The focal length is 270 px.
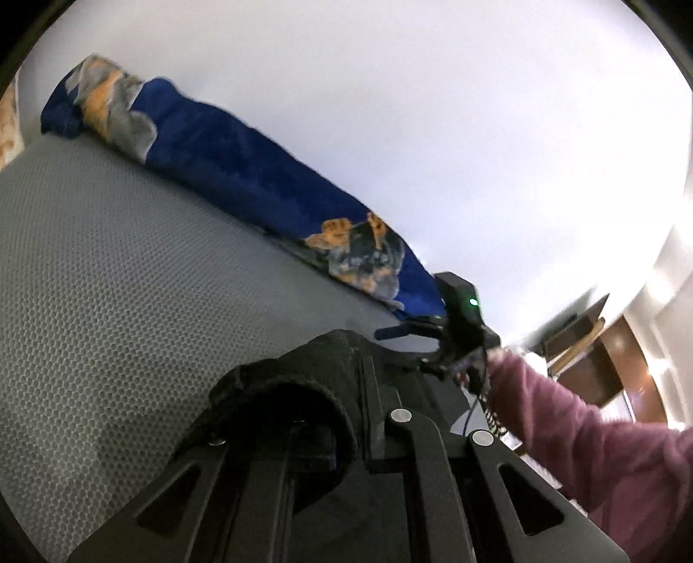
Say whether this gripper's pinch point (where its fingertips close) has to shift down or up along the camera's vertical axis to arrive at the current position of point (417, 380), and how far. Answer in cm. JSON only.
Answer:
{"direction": "down", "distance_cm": 13.7}

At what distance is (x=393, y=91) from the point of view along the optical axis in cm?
31.9

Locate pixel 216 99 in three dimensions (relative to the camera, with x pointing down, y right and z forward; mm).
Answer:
(-270, -184, 266)

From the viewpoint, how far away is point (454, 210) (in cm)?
52.4

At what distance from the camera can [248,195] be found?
29.6 centimetres

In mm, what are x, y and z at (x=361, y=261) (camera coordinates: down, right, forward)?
(-52, 21, 449)

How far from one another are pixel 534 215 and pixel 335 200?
1.829 ft

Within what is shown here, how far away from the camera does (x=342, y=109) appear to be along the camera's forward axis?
1.085ft

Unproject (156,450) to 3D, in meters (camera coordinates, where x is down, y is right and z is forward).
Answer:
(0.108, -0.132, 0.123)

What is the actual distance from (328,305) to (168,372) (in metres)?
0.27

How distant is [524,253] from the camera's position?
68.7 cm

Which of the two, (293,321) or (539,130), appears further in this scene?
(539,130)

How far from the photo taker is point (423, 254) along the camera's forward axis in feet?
1.99

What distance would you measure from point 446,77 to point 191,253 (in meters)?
0.45

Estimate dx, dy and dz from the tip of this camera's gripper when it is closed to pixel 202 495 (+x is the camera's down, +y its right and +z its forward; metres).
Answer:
(0.012, -0.033, -0.090)

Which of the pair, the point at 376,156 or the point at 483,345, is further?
the point at 376,156

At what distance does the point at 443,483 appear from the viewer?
4.6 centimetres

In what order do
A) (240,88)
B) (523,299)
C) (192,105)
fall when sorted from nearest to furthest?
(192,105), (240,88), (523,299)

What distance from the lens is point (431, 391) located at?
51.3 centimetres

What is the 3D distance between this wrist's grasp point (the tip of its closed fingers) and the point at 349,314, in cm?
31.0

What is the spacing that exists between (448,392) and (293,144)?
61.7 centimetres

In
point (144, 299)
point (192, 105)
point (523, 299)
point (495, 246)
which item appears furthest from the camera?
point (523, 299)

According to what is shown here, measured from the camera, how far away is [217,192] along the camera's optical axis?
0.925 feet

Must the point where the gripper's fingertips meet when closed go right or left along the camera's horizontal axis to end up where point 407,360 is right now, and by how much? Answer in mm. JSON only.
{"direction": "right", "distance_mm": 74}

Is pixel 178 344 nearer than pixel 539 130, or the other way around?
pixel 178 344

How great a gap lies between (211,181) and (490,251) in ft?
2.21

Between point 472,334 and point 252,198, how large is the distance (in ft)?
1.09
